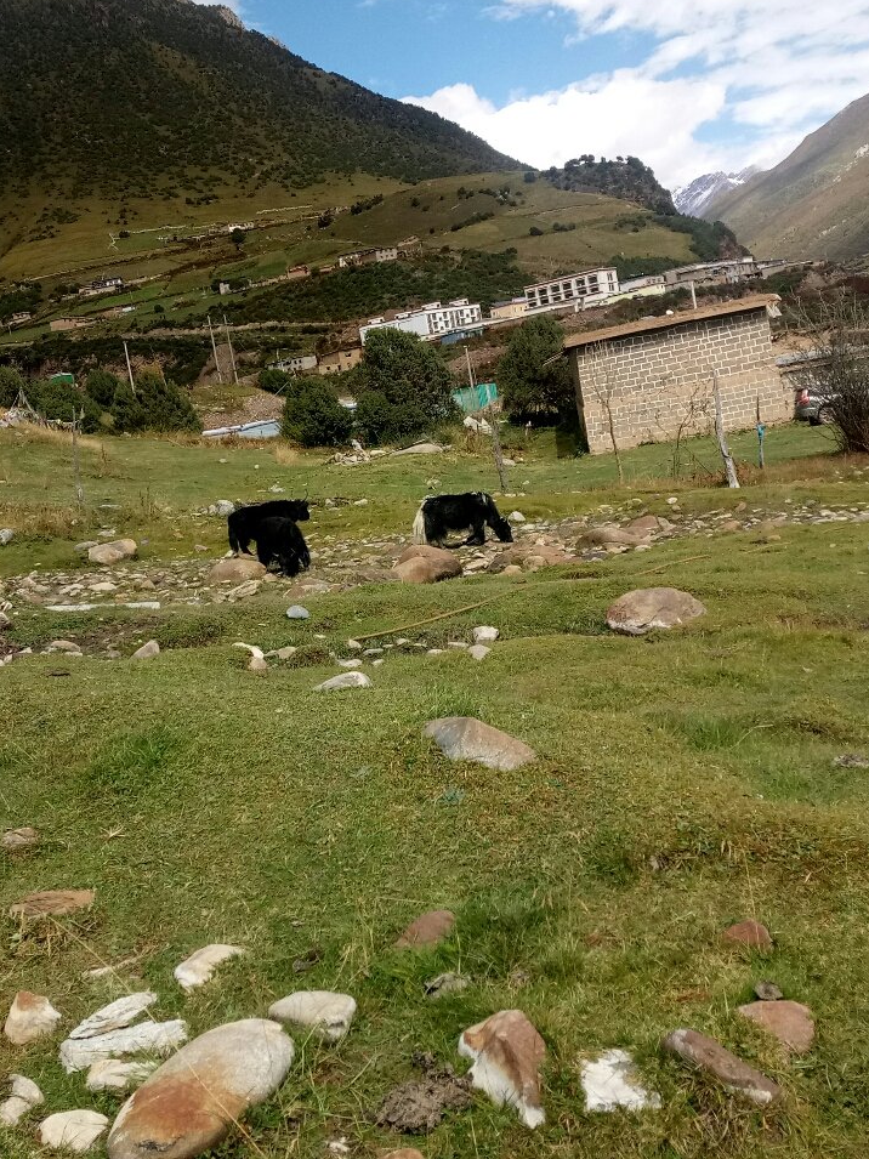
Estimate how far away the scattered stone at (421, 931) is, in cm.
359.6
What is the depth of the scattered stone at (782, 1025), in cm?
289.1
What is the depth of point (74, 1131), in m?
2.848
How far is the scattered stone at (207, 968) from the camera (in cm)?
355.9
